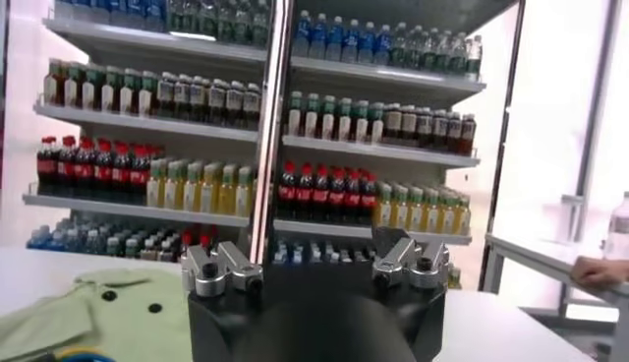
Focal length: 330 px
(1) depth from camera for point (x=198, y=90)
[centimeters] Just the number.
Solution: 136.5
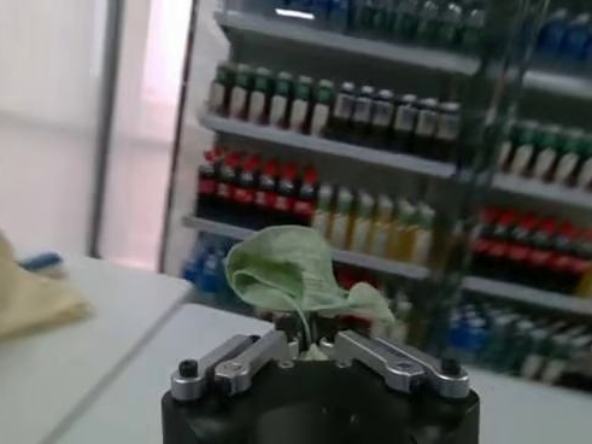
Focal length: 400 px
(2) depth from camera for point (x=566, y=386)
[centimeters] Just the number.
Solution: 143.9
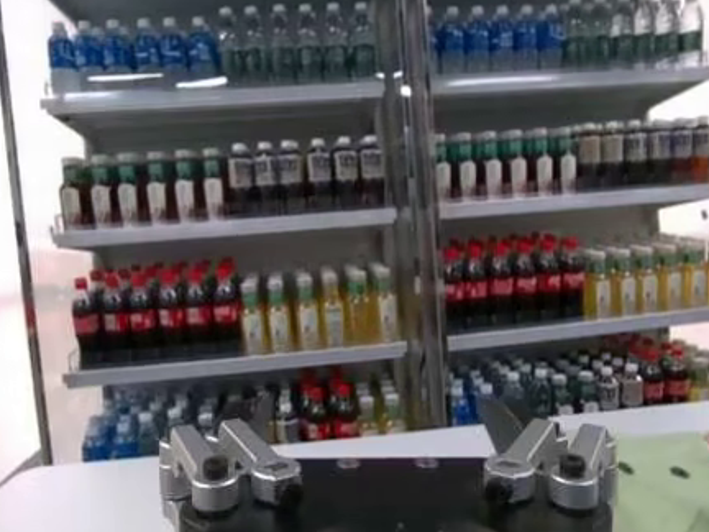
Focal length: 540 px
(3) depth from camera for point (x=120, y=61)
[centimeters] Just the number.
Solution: 140.8
